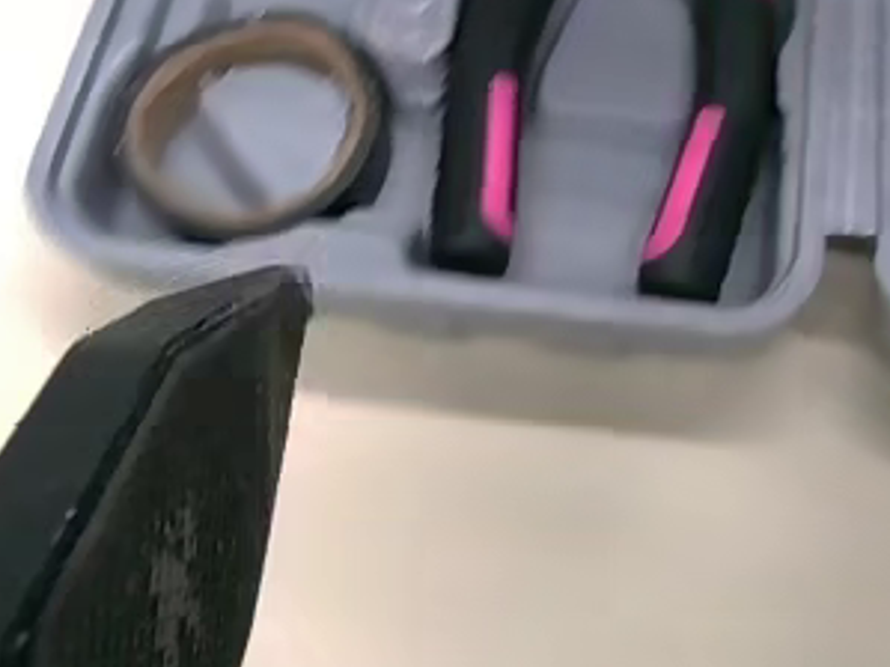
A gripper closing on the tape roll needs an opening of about 4 cm.
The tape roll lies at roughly 20 cm from the camera.
